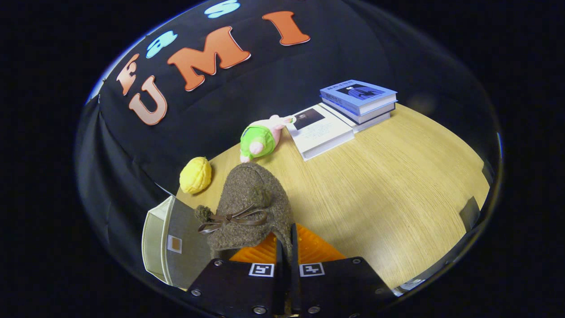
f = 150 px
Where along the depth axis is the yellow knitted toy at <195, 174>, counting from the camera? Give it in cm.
47.5 centimetres.

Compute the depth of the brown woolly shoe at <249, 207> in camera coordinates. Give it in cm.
12.3 centimetres.

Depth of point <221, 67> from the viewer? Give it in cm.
49.5 centimetres.

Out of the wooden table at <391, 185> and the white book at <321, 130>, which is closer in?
The wooden table.

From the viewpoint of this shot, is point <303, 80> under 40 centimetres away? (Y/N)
N.

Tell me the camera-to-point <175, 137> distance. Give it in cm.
67.0 centimetres.

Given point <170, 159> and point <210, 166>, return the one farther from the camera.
Point <170, 159>.

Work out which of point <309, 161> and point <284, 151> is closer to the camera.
Point <309, 161>.

